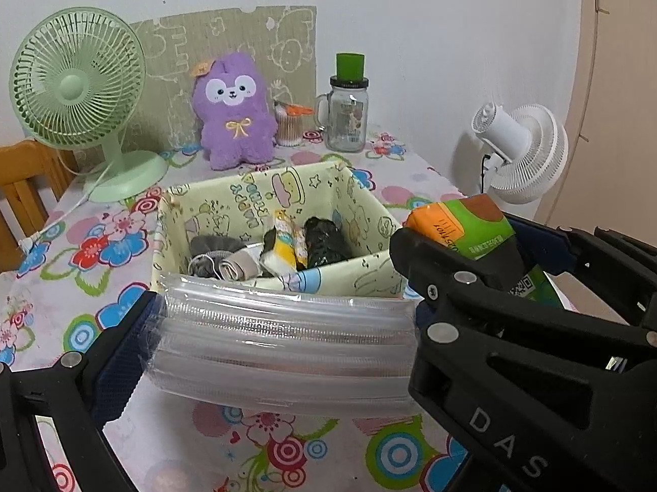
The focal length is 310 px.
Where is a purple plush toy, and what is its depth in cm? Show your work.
Pixel: (239, 128)
Edges: (200, 118), (266, 103)
Size in the image = √((266 − 200)² + (118 − 103)²) = 68 px
True size ≈ 12.1 cm
Depth = focal length × true size / size in the image = 310 × 12.1 / 68 = 55.2 cm
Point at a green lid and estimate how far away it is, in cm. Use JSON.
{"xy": [348, 63], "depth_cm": 49.8}
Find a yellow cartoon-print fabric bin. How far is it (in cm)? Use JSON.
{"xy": [233, 206], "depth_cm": 32.1}
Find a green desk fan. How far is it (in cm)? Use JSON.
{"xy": [79, 67], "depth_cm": 30.9}
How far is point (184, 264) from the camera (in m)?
0.289
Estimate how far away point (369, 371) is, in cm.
8.7
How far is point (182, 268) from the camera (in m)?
0.263
